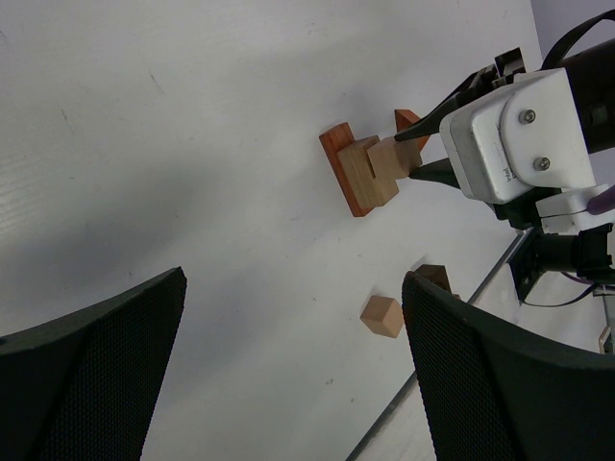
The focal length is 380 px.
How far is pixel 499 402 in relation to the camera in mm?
72

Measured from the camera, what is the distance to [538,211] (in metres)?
0.158

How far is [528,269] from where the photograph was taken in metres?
0.630

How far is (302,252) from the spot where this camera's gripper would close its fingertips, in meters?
0.193

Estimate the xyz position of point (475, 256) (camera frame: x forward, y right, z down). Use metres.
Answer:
(0.538, 0.243, 0.035)

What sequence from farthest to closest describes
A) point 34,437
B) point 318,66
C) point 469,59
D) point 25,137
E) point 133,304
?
1. point 469,59
2. point 318,66
3. point 25,137
4. point 133,304
5. point 34,437

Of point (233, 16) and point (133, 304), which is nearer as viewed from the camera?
point (133, 304)

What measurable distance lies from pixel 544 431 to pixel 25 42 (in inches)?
11.54

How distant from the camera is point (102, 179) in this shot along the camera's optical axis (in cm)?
24.1

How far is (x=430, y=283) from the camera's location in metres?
0.128

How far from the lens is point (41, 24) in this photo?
0.222m

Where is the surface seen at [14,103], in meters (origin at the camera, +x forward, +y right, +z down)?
(0.213, -0.167, -0.074)

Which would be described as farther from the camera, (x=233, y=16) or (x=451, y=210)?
(x=451, y=210)

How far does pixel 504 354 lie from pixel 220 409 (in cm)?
26.8

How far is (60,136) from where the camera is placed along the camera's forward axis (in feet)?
0.744

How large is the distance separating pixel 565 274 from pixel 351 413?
47.1 cm

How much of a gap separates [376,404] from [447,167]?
0.873 feet

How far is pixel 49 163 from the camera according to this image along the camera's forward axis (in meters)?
0.224

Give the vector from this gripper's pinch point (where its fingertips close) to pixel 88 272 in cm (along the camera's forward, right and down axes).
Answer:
(8.7, -13.1, 0.7)

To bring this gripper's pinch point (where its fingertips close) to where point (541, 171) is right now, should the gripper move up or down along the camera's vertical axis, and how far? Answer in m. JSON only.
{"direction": "up", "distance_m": 0.042}

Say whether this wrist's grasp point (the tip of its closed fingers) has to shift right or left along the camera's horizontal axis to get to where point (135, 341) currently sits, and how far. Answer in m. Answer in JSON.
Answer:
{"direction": "left", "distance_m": 0.044}

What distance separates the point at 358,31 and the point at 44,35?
0.287 metres

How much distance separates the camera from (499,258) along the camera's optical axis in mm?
586

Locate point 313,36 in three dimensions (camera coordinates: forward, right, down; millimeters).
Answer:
(353, 7, -186)

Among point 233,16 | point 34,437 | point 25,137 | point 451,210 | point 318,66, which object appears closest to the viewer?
point 34,437

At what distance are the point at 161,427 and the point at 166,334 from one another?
0.174m
